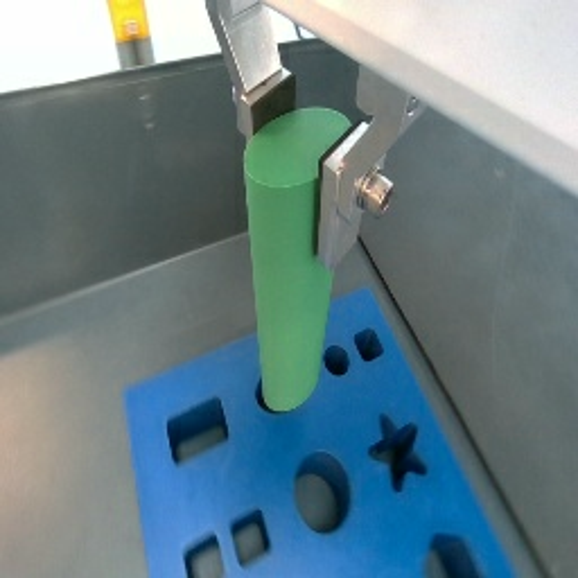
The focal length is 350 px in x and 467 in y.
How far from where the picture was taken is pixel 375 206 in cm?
11.1

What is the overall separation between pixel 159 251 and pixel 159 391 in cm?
14.9

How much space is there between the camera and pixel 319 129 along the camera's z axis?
13.3 cm

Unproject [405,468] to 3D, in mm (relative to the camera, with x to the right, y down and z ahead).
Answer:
(102, 112, 291)

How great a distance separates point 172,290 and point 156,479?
0.553 ft

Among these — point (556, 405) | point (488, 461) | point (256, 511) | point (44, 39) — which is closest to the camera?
point (256, 511)

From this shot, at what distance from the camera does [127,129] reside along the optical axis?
0.319 metres

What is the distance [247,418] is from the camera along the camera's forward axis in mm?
274

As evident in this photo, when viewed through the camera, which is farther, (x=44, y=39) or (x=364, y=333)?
(x=44, y=39)

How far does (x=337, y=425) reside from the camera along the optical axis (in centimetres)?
27.8

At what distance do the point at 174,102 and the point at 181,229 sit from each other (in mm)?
102

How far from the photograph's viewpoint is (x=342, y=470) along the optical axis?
0.268 meters

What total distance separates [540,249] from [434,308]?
99mm

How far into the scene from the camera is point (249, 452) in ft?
0.861

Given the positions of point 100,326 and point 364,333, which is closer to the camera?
point 364,333

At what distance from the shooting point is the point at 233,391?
0.928 feet

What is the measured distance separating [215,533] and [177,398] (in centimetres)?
8.1

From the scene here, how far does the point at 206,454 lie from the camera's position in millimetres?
259

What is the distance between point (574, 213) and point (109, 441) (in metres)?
0.427

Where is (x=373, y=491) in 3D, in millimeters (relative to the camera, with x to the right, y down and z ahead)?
(67, 112, 259)

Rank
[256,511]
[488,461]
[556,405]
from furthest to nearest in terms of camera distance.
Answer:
[488,461]
[556,405]
[256,511]

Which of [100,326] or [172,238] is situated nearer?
[100,326]

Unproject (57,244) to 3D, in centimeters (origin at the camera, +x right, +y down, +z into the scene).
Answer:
(-21.7, -3.2, 33.6)
